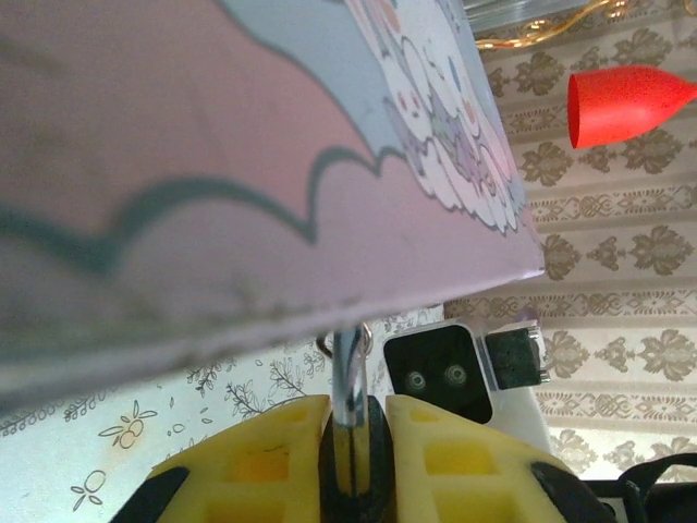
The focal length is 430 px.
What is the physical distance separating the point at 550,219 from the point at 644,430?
31.1 centimetres

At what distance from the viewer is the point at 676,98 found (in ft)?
1.392

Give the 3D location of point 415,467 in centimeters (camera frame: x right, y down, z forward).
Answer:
(0.9, 3.1, 6.3)

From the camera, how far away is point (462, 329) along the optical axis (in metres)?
0.173

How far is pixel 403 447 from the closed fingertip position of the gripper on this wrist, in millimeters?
26

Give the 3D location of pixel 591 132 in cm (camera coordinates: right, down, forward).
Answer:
(25.8, -14.0, 45.2)

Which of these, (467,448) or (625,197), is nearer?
(467,448)

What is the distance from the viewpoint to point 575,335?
599 mm

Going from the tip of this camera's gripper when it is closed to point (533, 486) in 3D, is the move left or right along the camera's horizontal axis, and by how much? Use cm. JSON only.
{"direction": "right", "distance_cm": 2.3}

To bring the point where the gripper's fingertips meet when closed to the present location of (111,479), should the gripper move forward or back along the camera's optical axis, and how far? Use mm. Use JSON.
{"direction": "forward", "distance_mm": 25}

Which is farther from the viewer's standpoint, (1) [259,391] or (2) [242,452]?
(1) [259,391]

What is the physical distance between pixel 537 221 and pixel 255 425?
0.629m

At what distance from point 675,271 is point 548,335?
182mm

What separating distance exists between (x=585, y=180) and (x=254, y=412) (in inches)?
23.58

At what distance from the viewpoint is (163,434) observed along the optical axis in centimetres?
13.7

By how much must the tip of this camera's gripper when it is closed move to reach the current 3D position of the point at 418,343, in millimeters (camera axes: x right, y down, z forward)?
(26, 0, 86)

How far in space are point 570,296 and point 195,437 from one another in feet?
1.922

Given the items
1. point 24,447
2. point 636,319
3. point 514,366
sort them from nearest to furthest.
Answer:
point 24,447
point 514,366
point 636,319

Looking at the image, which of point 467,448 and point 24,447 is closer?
point 467,448

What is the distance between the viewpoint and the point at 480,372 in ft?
0.556

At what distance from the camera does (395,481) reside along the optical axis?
2.46 inches

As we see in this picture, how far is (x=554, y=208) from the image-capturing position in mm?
621

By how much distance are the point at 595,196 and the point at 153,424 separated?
2.100 feet

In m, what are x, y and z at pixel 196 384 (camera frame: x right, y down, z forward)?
(-0.056, 0.044, 0.152)

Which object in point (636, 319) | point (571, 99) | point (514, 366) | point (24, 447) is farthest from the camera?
point (636, 319)

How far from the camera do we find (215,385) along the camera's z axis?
0.161 metres

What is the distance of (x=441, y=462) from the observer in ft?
0.235
